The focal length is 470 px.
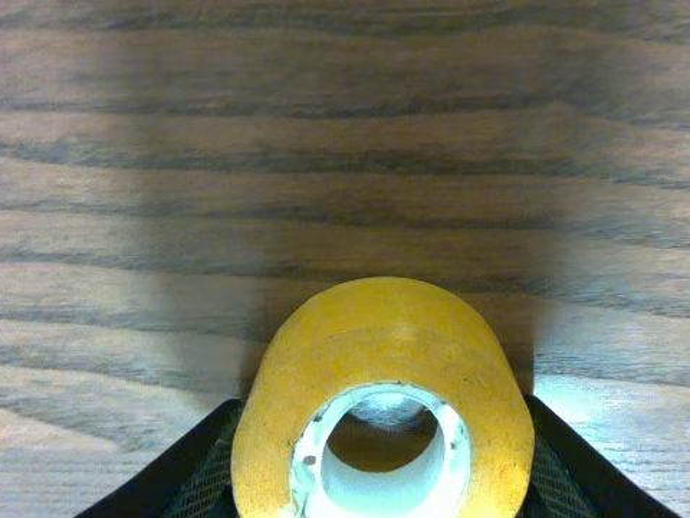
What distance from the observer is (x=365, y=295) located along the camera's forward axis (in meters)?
0.081

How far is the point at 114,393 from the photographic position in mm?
101

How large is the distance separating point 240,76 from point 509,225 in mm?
51

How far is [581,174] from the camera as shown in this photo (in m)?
0.076

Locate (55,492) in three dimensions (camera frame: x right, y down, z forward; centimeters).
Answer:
(-6.9, 5.6, 11.4)

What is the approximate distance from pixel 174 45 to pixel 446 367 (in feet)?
0.217

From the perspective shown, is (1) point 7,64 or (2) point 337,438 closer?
(1) point 7,64

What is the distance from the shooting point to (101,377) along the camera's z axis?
0.329 ft

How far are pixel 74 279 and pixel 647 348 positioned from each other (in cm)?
11.1

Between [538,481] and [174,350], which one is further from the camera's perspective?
[174,350]

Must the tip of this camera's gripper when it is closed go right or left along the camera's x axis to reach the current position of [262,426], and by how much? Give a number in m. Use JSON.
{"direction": "left", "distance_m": 0.018}

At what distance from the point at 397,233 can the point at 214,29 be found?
44 millimetres

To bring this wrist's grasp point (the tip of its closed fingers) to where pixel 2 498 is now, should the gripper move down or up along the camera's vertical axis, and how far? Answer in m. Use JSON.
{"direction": "down", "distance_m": 0.024}

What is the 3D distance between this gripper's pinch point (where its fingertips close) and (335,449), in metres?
0.011

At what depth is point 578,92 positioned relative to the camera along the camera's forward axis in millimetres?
71

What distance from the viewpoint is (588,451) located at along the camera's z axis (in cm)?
6.9

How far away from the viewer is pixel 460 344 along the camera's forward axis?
73 mm

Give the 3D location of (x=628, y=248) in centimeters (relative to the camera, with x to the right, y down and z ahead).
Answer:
(5.0, -0.2, 7.9)

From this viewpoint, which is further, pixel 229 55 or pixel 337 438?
pixel 337 438

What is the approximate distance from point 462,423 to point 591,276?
3.6cm

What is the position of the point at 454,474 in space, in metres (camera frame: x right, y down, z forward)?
(0.019, 0.037, 0.079)

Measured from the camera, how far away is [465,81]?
72 mm

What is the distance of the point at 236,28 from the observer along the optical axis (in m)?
0.073

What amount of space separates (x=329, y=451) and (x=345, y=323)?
3.6cm

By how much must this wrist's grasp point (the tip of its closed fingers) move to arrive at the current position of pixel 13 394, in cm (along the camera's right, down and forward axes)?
(-7.6, -0.5, 0.9)
